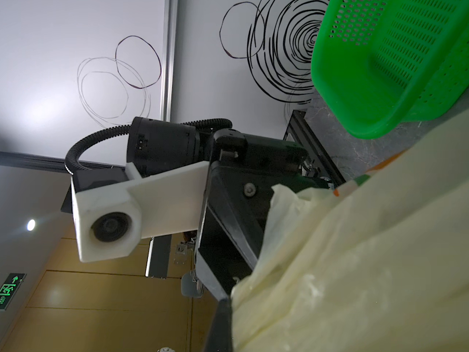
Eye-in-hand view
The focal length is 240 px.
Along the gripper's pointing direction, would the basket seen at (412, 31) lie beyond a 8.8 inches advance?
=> yep
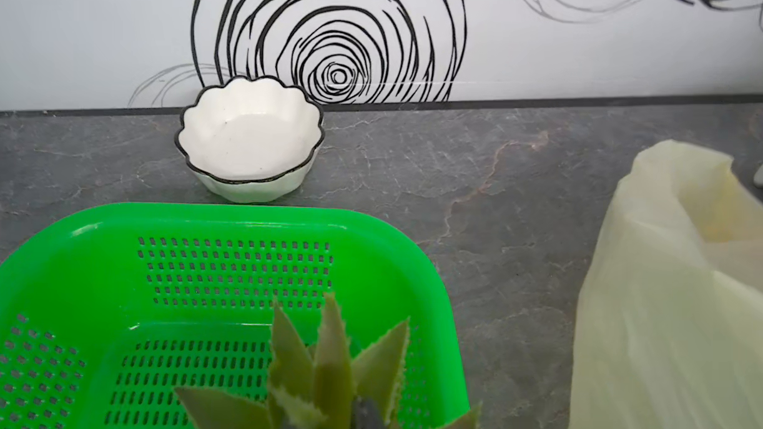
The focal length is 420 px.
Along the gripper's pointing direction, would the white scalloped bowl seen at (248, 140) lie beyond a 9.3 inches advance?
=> yep
